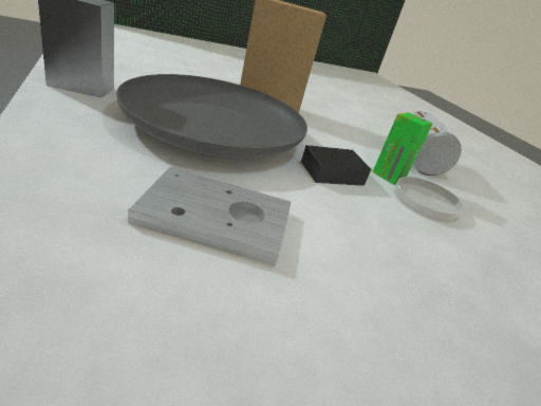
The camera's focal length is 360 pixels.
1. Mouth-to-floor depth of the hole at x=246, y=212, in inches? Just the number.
0.4
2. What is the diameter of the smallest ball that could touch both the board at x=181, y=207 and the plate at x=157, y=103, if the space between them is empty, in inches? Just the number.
1.5
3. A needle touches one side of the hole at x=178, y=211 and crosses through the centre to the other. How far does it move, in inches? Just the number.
0.5
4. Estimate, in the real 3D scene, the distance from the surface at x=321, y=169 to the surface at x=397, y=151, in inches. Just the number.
4.9
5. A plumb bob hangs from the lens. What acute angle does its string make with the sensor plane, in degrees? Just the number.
31
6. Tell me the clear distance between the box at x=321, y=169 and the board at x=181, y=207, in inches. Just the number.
3.6
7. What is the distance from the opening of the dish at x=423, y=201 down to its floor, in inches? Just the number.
0.4
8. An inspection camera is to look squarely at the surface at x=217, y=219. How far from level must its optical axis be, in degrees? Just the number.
90
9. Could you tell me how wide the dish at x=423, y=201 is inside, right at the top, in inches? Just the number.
3.5
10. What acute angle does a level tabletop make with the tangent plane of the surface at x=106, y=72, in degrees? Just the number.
90
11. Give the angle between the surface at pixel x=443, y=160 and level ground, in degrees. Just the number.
90
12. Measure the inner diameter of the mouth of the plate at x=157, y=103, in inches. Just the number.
10.5
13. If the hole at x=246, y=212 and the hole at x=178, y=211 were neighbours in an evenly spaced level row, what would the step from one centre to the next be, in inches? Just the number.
2.6
